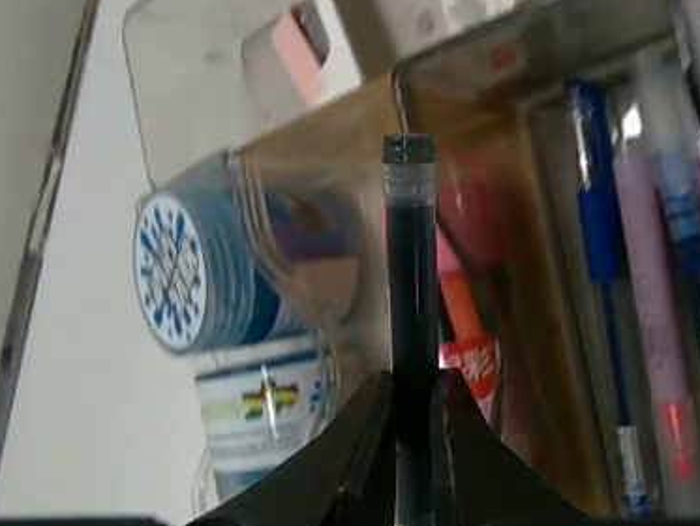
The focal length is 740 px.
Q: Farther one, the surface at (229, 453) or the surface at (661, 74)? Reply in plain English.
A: The surface at (229, 453) is further away.
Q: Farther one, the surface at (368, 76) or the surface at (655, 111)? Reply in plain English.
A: The surface at (368, 76) is further away.
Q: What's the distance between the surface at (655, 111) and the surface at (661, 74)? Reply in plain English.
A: Looks like 1.1 centimeters.
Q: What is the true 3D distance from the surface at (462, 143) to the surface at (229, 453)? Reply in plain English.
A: Estimated: 13.7 centimeters.
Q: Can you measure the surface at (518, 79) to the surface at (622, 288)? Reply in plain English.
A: Just about 7.3 centimeters.
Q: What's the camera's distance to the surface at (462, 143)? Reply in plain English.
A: Close to 23.6 centimeters.
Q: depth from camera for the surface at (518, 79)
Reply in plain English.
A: I'd estimate 22.7 centimeters.
